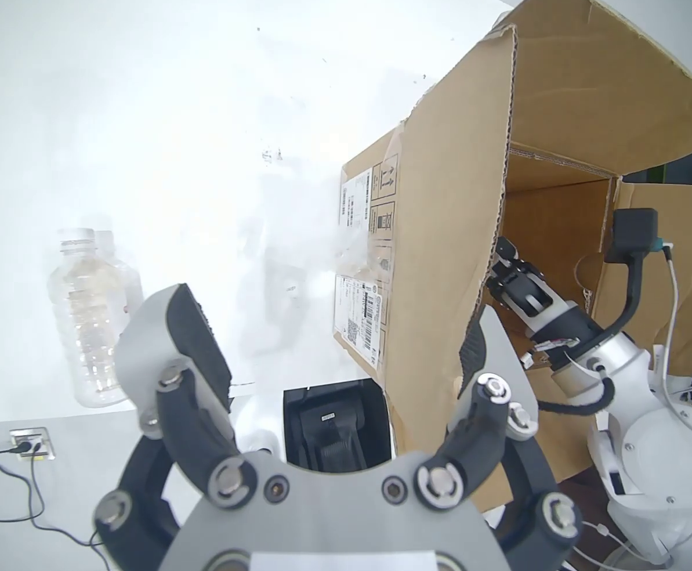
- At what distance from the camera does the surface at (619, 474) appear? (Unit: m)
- 0.214 meters
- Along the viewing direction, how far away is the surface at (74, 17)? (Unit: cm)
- 24.4 centimeters
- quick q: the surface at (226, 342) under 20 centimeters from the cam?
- no
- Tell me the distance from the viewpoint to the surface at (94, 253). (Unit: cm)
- 28.8 centimeters
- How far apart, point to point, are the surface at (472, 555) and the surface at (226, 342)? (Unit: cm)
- 35.7 centimeters
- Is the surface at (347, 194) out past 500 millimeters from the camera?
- no
